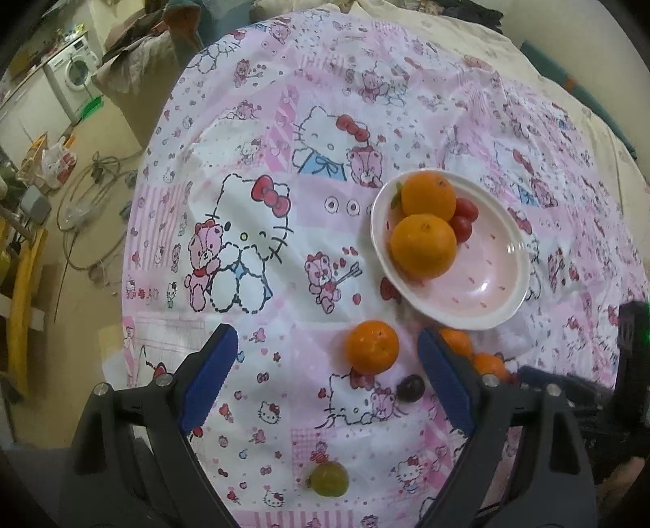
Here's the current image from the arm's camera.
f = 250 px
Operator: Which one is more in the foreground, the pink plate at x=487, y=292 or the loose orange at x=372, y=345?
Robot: loose orange
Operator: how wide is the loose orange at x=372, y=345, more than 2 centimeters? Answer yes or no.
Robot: Yes
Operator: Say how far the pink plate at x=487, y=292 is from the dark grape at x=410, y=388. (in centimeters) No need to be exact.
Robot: 13
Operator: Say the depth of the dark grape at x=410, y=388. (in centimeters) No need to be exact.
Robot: 18
